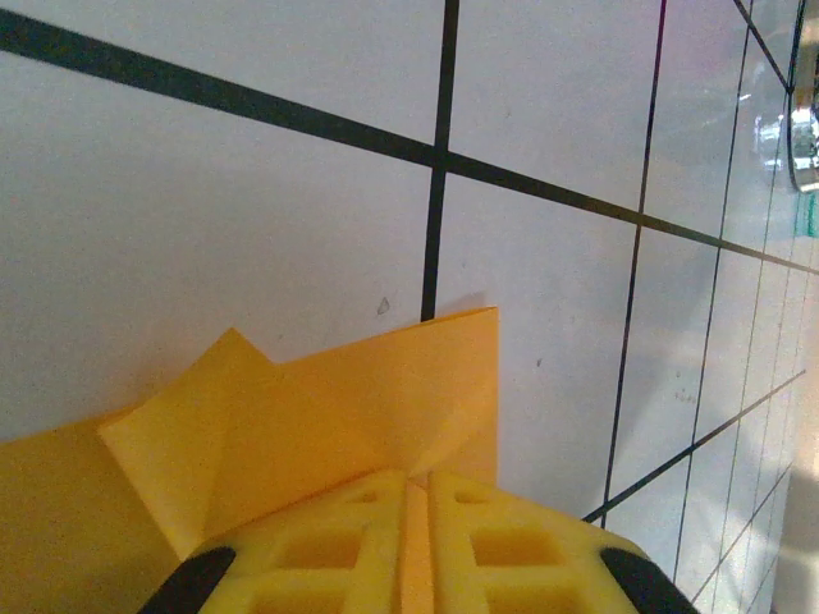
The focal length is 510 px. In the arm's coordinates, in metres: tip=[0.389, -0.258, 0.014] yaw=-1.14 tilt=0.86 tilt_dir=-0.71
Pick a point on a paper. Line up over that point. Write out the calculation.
Paper: pixel (320, 409)
Spot straight below the gripper: (393, 484)
Gap right in the image ≈ -0.018 m
Gap up in the image ≈ 0.020 m
Image right, in the arm's axes = (cos(yaw), sin(yaw)) = (cos(-1.14), sin(-1.14)) = (0.418, -0.909)
Image up, in the arm's axes = (-sin(yaw), cos(yaw)) = (0.909, 0.418)
Move = gap right × image right + gap up × image up = -0.018 × (0.418, -0.909) + 0.020 × (0.909, 0.418) = (0.011, 0.025) m
Target = tip + move = (0.389, -0.258) + (0.011, 0.025) = (0.400, -0.233) m
Distance to move = √(0.011² + 0.025²) = 0.027 m
Lined up before the move (within 0.02 m)? 0.027 ≥ 0.02, so no
